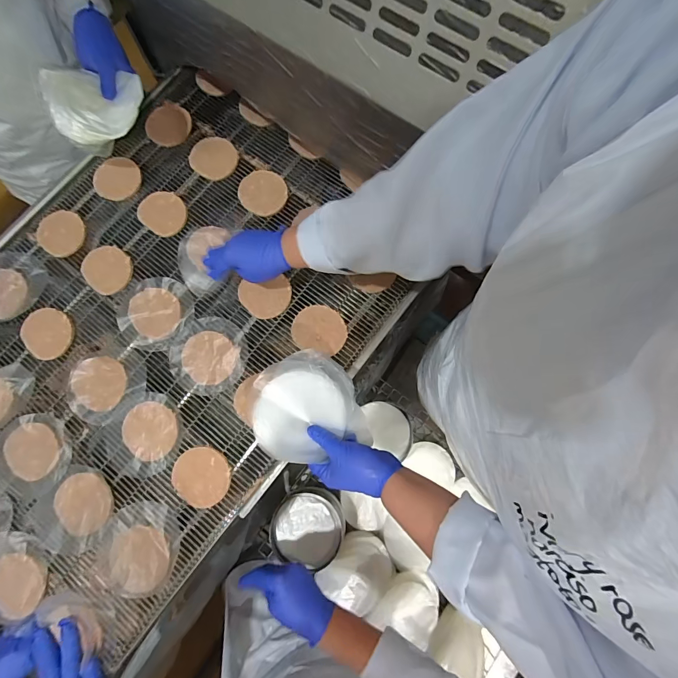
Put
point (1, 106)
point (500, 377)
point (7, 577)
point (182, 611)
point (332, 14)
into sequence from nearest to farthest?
point (500, 377), point (332, 14), point (7, 577), point (1, 106), point (182, 611)

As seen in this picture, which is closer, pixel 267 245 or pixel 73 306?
pixel 267 245

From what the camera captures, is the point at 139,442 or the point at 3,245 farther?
the point at 3,245

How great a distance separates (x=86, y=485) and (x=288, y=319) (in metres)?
0.388

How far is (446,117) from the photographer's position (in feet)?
1.071

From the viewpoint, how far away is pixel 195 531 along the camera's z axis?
53.4cm

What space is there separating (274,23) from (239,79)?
0.489 ft

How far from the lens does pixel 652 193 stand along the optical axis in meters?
0.162

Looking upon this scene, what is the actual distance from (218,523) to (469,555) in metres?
0.372

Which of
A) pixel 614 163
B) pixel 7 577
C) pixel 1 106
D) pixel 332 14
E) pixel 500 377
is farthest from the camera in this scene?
pixel 1 106

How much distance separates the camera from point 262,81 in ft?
1.752

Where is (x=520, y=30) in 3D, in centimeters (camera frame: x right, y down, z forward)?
(16.4, -27.8, 32.6)

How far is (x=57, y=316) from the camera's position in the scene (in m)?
0.593

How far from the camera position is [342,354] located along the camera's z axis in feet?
1.854

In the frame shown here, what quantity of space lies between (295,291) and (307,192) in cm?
18.5

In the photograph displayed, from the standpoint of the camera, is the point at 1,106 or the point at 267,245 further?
the point at 1,106

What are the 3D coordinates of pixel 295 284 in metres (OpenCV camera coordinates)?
(-0.071, -0.089, 0.591)

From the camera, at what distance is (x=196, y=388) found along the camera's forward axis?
22.01 inches

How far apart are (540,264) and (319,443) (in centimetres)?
34.9

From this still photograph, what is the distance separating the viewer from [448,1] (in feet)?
1.123

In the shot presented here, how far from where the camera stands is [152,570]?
1.671 ft

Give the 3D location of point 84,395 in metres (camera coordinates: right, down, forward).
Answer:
(-0.398, 0.089, 0.566)

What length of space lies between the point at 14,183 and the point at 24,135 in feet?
0.577
